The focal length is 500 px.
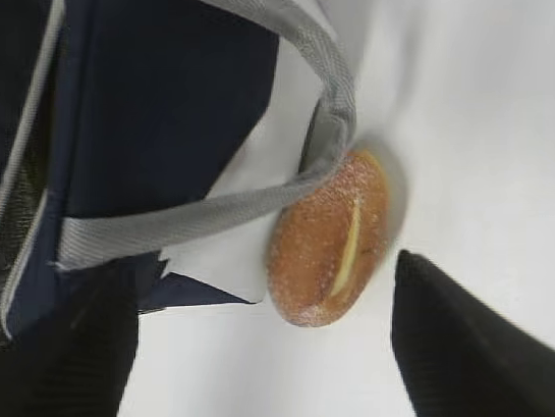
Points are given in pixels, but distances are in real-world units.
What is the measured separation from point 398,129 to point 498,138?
0.060 m

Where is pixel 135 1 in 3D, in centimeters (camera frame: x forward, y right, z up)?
(15.6, -4.5, 6.5)

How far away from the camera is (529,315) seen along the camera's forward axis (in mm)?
301

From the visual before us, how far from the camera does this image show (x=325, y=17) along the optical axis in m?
0.341

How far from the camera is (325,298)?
0.300 m

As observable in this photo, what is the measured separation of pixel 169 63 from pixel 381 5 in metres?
0.207

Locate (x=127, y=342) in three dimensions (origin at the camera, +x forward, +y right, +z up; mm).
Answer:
(113, -33, -30)

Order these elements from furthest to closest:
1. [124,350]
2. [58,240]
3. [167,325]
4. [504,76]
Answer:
1. [167,325]
2. [504,76]
3. [58,240]
4. [124,350]

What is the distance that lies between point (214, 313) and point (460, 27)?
0.909 feet

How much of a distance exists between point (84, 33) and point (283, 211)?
0.178 meters

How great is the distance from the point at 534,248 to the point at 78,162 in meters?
0.257

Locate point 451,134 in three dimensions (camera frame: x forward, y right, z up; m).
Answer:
(0.313, 0.109, 0.047)

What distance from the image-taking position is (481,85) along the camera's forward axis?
30.3cm

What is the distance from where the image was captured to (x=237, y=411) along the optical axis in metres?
0.407

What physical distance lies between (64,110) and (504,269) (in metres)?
0.261

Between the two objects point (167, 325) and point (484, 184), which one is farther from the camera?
point (167, 325)

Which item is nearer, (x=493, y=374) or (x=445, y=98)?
(x=493, y=374)

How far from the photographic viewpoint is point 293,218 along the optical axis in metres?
0.297

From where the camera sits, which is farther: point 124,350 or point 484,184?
point 484,184

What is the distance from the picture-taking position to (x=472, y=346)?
83 mm

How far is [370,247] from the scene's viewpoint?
0.294m

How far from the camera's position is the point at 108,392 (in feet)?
0.337

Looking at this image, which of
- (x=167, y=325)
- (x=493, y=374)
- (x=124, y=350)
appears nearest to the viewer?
(x=493, y=374)
